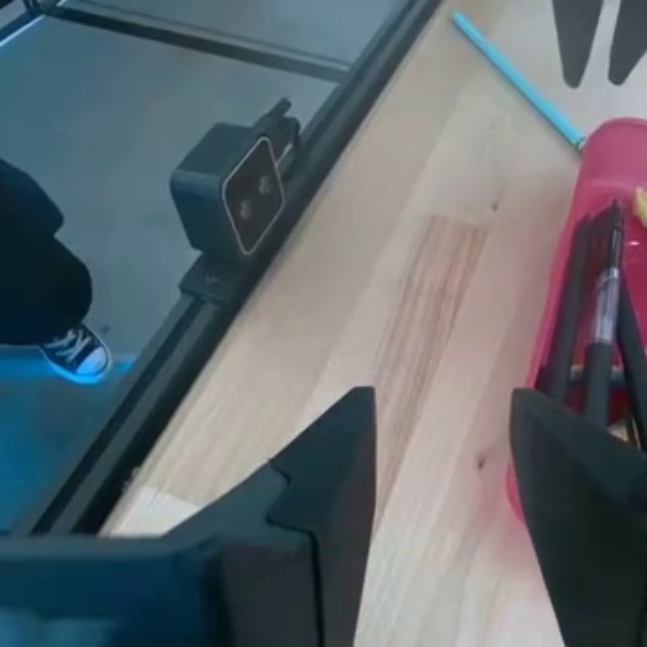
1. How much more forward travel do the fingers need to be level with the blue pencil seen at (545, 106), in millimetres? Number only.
297
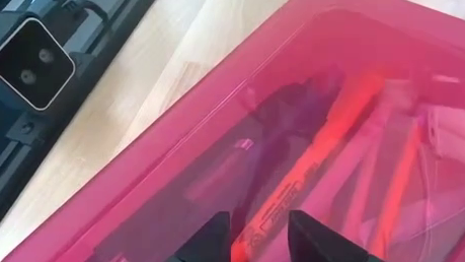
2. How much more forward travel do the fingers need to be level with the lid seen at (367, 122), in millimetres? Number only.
66
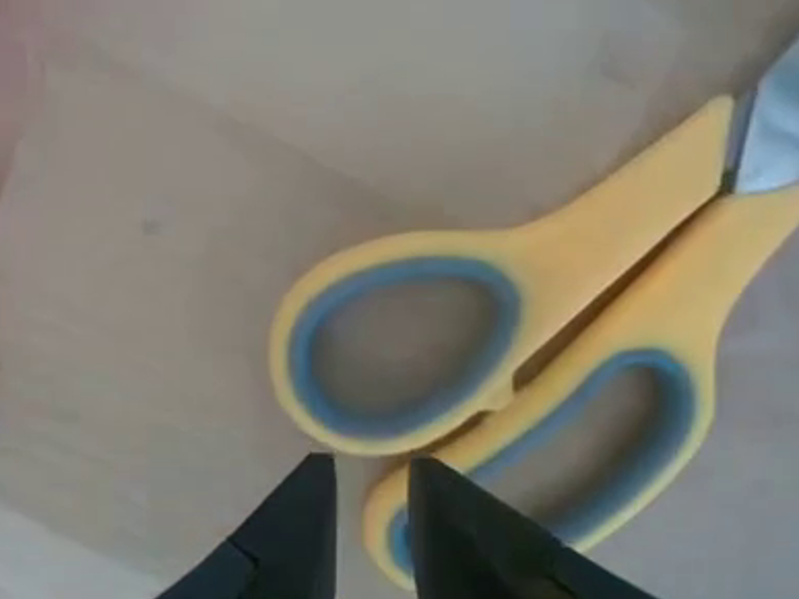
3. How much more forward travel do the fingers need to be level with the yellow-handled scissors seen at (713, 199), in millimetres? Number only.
23
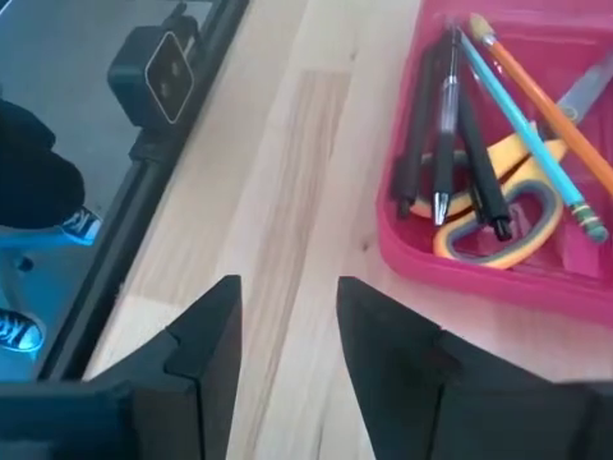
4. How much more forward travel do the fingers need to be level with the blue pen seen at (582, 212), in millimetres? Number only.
89
